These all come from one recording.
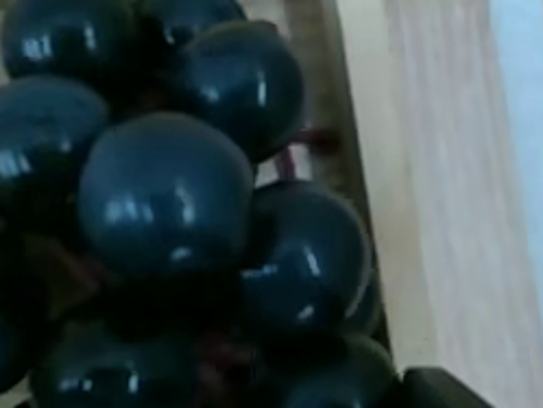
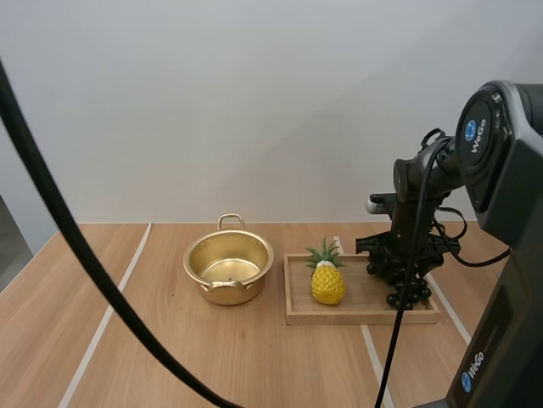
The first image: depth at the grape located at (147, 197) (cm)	9.2
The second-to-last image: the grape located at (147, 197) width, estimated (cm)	2.0
